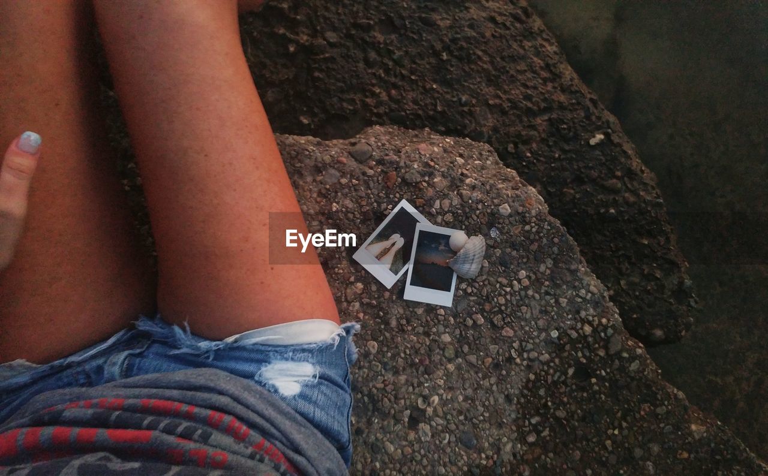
**Question:** checking depth order, the surface at x=128, y=366 or the polaroid photo near x=391, y=244 nearer the camera?
a: the polaroid photo near x=391, y=244
b: the surface at x=128, y=366
**Answer:** b

**Question:** checking depth order, the surface at x=120, y=398 or the surface at x=436, y=239 nearer the camera?
a: the surface at x=120, y=398
b: the surface at x=436, y=239
**Answer:** a

**Question:** Can you tell how far the surface at x=453, y=259 is from the camera?
a: 58.9 cm
b: 114.7 cm
c: 223.3 cm
d: 30.3 cm
**Answer:** a

**Question:** Between the polaroid photo near x=391, y=244 and the surface at x=436, y=239, what's the distance?
a: 5.2 cm
b: 18.7 cm
c: 9.8 cm
**Answer:** a

